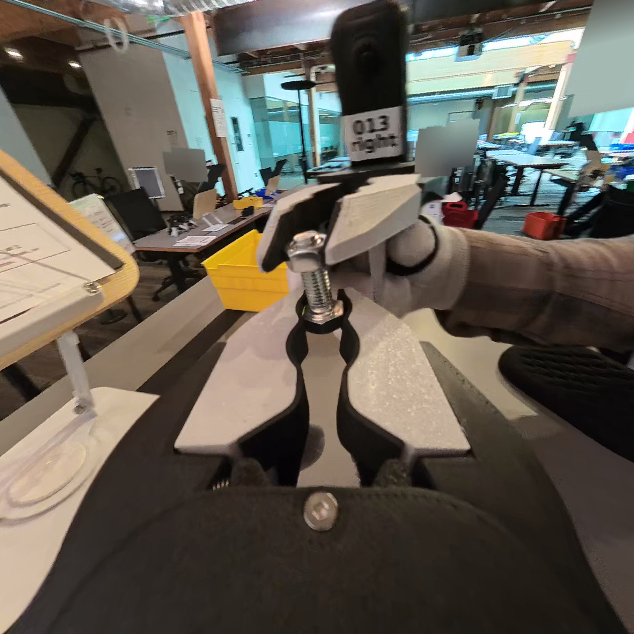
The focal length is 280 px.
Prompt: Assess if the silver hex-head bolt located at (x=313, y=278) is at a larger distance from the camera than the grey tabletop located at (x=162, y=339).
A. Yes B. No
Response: B

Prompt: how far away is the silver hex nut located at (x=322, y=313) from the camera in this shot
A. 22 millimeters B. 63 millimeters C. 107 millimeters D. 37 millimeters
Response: C

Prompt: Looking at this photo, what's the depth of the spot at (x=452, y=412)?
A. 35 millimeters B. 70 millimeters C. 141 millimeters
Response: B

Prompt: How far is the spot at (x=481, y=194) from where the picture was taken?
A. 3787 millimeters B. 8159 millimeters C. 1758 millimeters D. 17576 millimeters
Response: A

